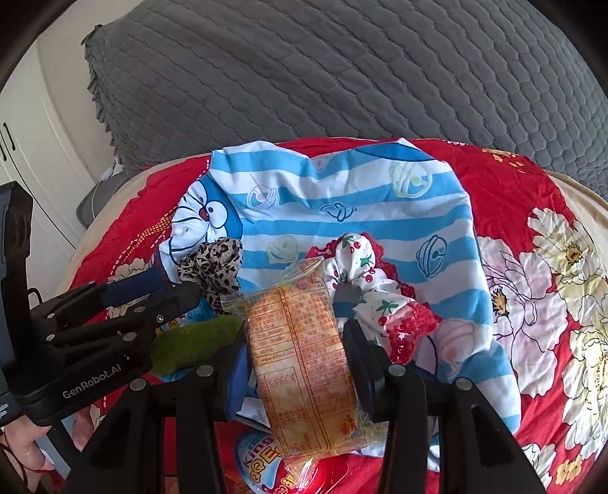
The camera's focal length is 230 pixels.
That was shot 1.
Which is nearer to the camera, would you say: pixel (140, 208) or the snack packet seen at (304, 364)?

the snack packet seen at (304, 364)

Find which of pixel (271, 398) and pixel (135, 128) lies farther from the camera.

pixel (135, 128)

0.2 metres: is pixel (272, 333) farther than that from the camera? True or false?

false

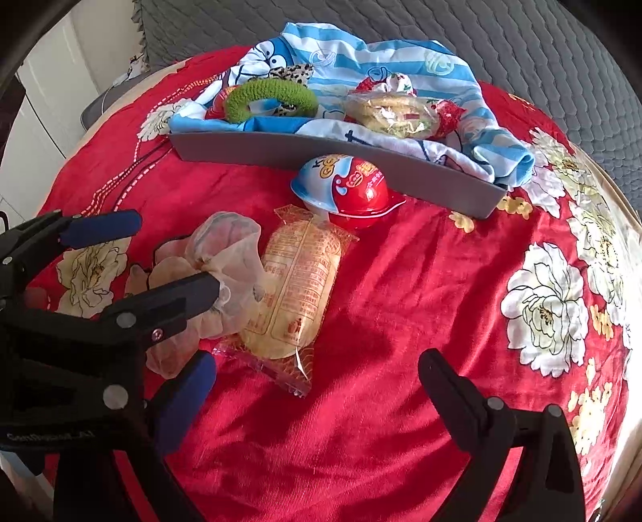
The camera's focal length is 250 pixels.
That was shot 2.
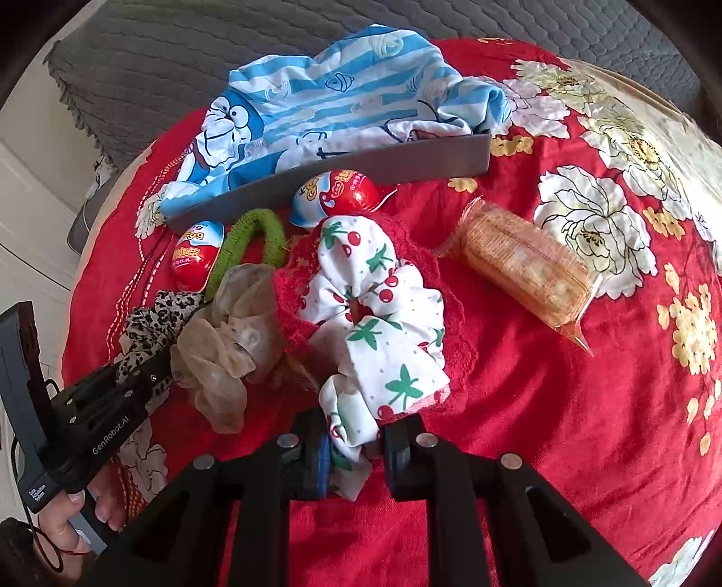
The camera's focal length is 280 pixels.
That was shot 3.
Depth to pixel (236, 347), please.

0.120 metres

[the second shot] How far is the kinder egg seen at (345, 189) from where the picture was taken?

0.126 metres

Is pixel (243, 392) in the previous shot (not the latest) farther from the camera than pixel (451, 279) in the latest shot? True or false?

false

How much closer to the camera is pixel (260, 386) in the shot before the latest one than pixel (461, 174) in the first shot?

0.106 metres

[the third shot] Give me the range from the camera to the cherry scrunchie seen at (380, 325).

0.095 metres

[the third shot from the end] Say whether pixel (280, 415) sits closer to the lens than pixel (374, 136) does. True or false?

true

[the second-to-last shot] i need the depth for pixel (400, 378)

0.123 metres

